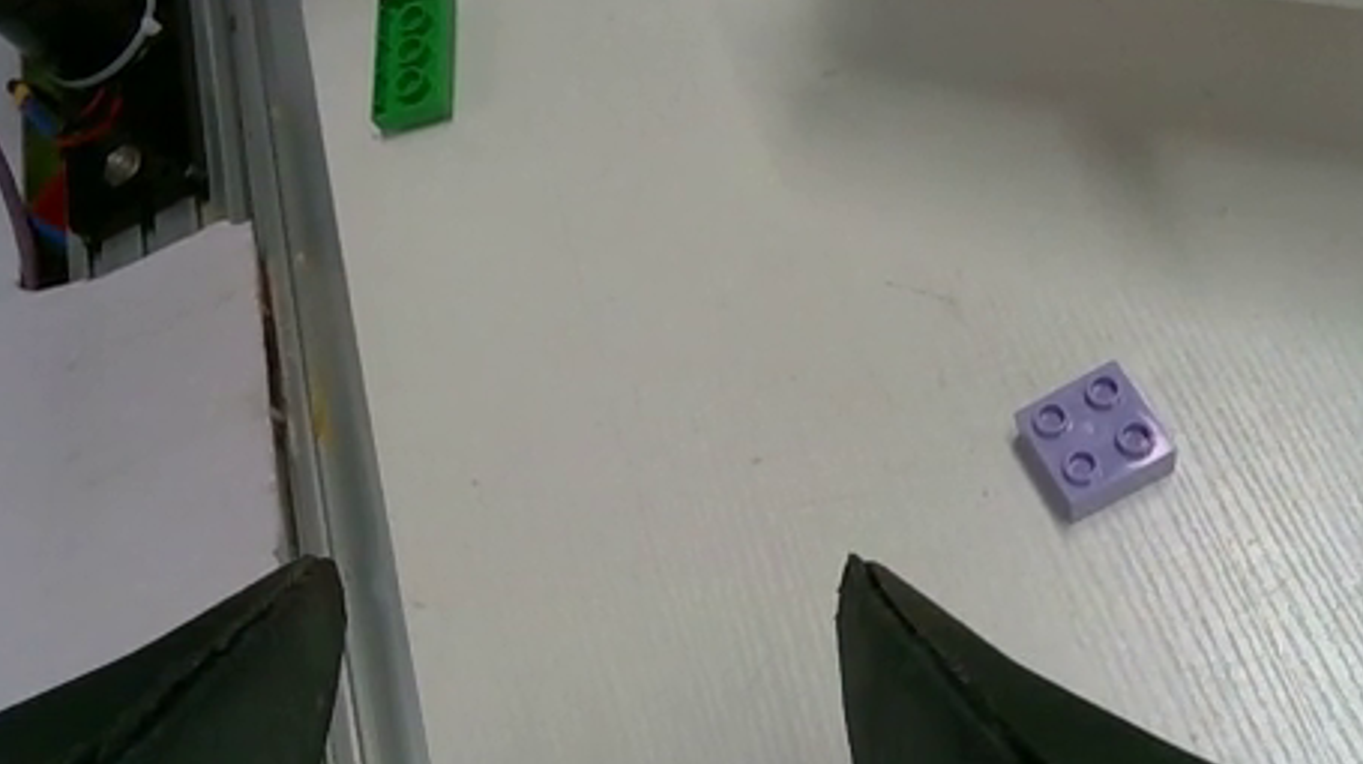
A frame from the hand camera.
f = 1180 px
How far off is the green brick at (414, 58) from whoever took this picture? roughly 476 mm
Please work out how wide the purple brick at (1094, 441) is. roughly 34 mm
